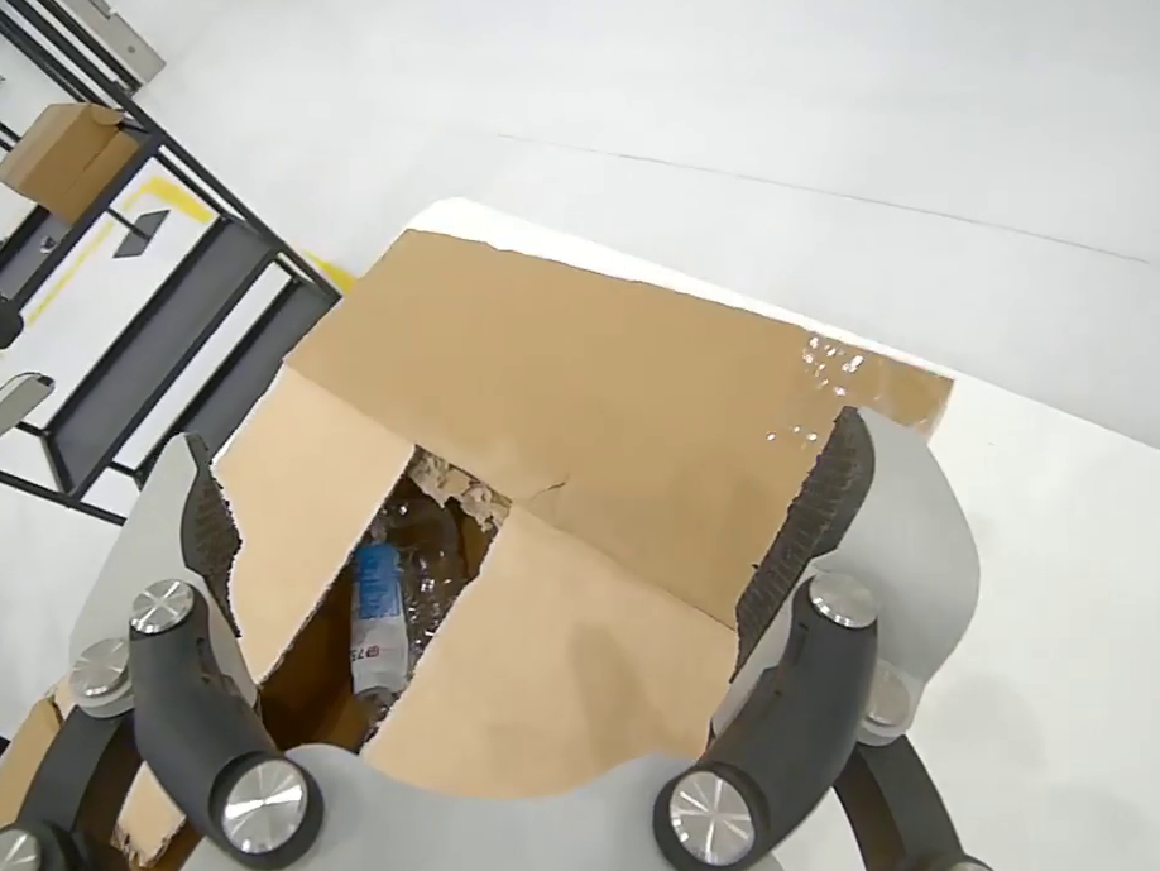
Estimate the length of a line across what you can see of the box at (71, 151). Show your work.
Physical size ≈ 21.4 cm
Opposite edges: (31, 200), (109, 108)
Apparent size = √((109 - 31)² + (200 - 108)²) = 121 px
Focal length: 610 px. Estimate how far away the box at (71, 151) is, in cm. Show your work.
Depth = focal length × physical size / apparent size = 610 × 21.4 / 121 = 107.9 cm
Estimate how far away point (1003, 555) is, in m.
0.283
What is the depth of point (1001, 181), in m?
1.002
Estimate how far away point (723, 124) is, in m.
1.371
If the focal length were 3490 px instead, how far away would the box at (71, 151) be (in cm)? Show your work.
Depth = focal length × physical size / apparent size = 3490 × 21.4 / 121 = 617.2 cm
